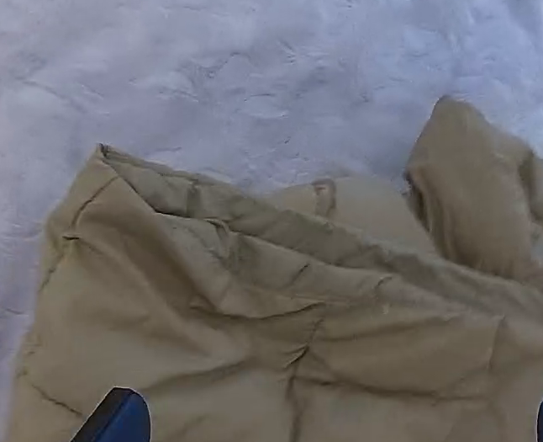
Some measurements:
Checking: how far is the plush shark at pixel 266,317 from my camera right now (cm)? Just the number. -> Not in frame.
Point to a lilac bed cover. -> 85,53
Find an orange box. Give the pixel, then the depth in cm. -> Orange box not visible.
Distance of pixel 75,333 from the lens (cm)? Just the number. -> 22
